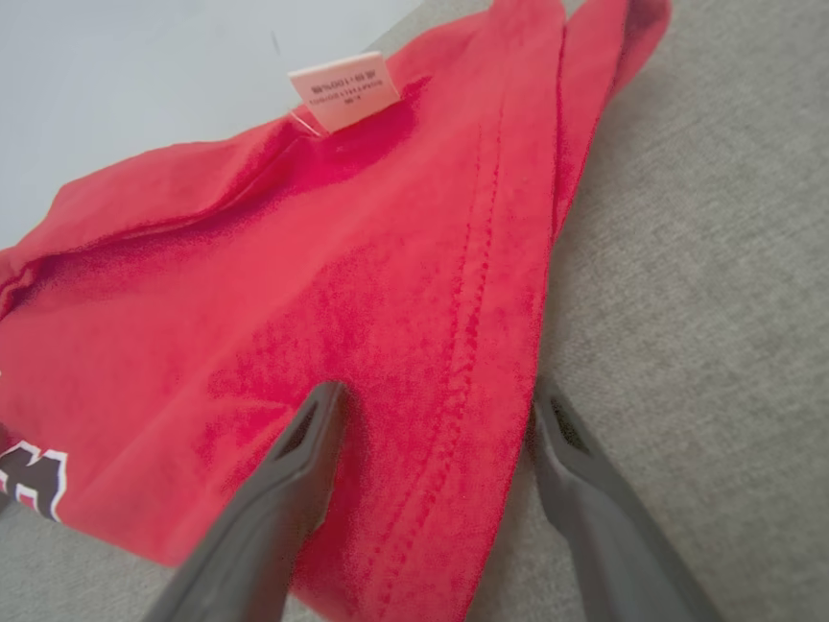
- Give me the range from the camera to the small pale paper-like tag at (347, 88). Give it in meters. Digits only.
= 0.129
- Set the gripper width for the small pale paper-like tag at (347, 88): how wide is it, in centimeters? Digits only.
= 1.7
